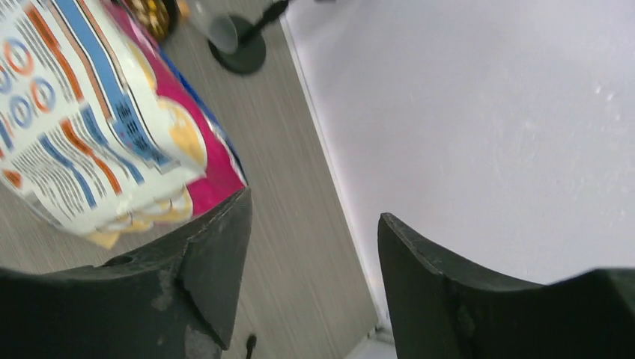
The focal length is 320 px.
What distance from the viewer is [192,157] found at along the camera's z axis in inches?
8.99

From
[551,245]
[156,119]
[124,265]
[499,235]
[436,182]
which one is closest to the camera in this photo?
[124,265]

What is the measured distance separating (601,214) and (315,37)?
1.823ft

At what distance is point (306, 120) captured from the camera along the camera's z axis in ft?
2.229

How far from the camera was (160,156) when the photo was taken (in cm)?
23.6

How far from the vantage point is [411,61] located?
0.534 metres

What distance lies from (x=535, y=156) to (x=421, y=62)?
22.1 cm

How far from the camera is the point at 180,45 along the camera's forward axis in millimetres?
518

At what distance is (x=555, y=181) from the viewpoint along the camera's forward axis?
1.474 feet

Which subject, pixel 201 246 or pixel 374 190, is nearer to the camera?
pixel 201 246

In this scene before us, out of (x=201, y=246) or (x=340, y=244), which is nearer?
(x=201, y=246)

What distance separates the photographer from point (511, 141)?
471 mm

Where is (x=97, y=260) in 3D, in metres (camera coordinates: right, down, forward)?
(-0.287, 0.104, 0.415)

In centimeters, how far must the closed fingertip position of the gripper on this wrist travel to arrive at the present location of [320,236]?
52.8

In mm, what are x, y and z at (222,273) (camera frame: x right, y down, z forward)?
(-35, 33, 117)

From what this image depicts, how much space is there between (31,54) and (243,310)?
440 mm

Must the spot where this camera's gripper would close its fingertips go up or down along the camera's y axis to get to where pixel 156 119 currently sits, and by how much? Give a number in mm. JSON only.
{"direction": "up", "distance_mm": 59}

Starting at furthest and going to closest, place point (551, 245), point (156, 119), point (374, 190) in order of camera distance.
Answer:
point (374, 190)
point (551, 245)
point (156, 119)

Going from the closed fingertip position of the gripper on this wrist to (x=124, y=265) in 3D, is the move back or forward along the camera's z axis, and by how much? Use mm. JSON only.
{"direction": "back", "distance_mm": 67}

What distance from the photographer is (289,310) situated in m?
0.599

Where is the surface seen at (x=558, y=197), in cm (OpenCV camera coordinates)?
(33.9, 2.4, 45.3)

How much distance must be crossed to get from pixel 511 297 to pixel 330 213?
25.52 inches

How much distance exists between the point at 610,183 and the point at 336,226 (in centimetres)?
45.5

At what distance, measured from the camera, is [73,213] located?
28.3cm

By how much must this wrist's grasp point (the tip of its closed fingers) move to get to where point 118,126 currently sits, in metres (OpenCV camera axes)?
(-0.141, -0.056, 0.081)

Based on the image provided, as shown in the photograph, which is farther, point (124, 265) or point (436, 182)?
point (436, 182)

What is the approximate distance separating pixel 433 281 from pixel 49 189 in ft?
1.105
